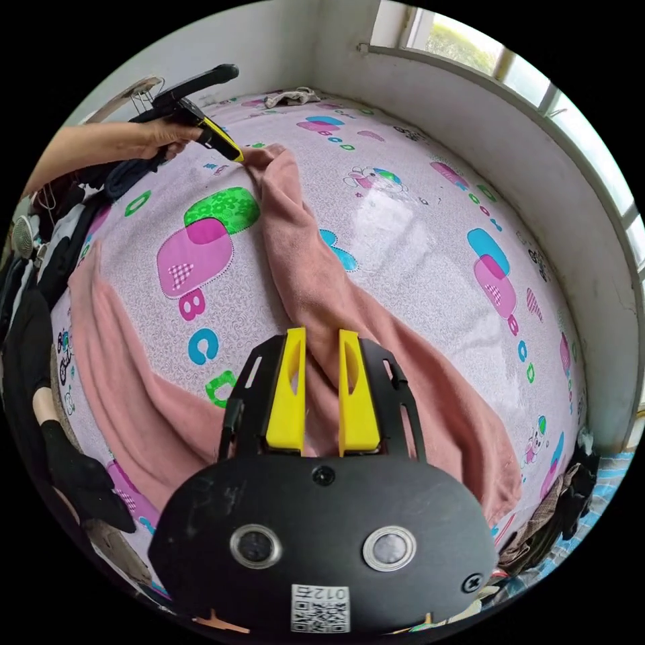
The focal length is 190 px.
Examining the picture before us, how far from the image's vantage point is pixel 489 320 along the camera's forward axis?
42.2 centimetres

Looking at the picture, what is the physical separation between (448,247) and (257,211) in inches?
21.69

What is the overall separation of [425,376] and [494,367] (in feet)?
0.879

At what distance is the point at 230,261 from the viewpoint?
380 millimetres

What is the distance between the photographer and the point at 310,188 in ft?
1.540

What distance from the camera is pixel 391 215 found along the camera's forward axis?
0.472m

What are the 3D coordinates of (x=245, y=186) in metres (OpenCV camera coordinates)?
(-0.244, -0.438, 0.453)

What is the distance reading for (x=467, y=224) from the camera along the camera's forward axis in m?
0.523

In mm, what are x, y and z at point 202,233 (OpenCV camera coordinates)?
(-315, -248, 391)

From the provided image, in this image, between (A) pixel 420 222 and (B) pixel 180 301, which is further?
(A) pixel 420 222

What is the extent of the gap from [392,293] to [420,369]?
17.4 centimetres

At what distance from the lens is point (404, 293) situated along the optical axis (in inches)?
15.98

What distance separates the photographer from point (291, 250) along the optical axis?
1.085 feet

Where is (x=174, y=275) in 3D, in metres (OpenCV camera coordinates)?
(-0.355, -0.128, 0.353)

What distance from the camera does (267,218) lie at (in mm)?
346

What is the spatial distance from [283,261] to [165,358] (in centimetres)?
31.1

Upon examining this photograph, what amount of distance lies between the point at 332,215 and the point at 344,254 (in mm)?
132

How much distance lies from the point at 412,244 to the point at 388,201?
17.5 centimetres

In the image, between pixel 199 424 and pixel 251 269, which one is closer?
pixel 199 424

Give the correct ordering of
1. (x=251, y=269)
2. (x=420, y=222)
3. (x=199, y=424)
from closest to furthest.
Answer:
(x=199, y=424)
(x=251, y=269)
(x=420, y=222)

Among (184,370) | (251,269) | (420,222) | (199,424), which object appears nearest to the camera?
(199,424)

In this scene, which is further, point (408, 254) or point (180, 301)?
point (408, 254)

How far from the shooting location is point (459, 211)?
0.539 meters
